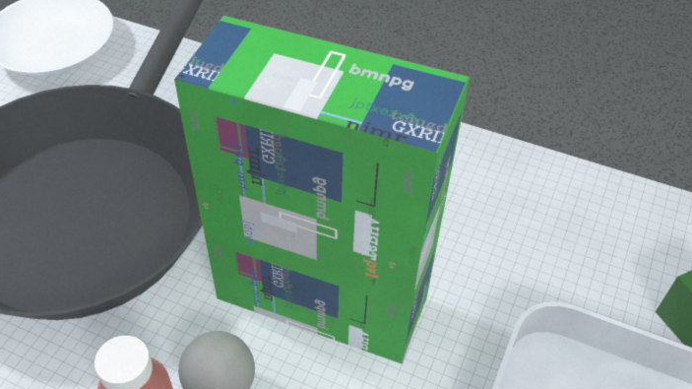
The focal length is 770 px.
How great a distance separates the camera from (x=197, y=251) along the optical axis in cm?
61.8

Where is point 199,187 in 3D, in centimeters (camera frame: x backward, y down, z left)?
(-48.8, -0.4, 9.3)

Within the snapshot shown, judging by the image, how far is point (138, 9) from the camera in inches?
81.48

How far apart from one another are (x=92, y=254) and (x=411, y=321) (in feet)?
0.866

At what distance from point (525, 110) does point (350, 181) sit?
148.4 cm

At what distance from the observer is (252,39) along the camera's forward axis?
0.443 m

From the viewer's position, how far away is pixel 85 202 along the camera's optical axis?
644 mm

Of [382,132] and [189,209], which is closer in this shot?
[382,132]

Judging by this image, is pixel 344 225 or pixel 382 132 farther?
pixel 344 225

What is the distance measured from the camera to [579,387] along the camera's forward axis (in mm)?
547

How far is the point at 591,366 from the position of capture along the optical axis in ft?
1.829

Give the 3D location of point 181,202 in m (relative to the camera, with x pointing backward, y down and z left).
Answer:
(-0.646, 0.007, 0.139)

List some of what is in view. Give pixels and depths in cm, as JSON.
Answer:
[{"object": "bowl", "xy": [47, 32], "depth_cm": 79.0}, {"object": "box", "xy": [320, 179], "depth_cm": 43.8}, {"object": "ball", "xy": [217, 369], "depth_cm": 49.7}]

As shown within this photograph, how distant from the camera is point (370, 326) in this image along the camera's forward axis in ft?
1.754

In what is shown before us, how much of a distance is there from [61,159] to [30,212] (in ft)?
0.205

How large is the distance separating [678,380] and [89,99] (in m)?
0.527

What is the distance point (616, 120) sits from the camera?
182.5 cm
